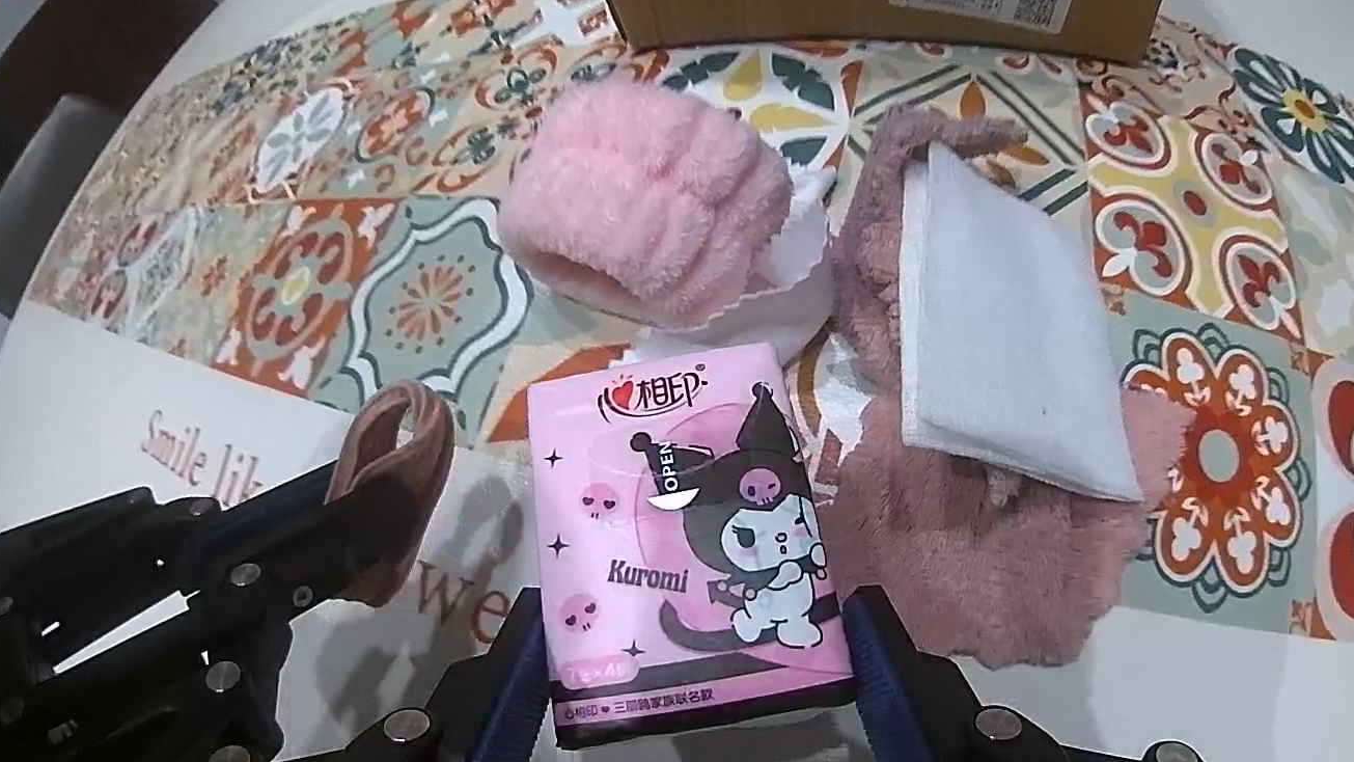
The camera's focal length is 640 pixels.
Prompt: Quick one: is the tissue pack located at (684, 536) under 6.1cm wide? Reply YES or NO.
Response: YES

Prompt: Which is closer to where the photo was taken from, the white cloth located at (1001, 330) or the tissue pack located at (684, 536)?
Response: tissue pack

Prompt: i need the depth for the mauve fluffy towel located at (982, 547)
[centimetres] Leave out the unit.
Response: 14.6

